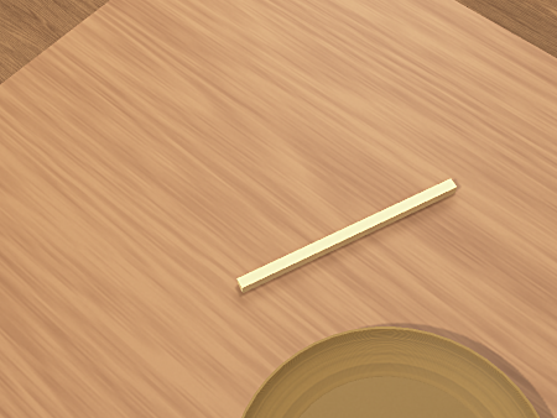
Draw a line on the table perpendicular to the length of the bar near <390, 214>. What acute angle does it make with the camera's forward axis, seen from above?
roughly 27°
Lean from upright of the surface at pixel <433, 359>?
roughly 65°
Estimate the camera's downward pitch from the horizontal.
roughly 58°
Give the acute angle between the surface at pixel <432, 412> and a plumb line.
roughly 90°
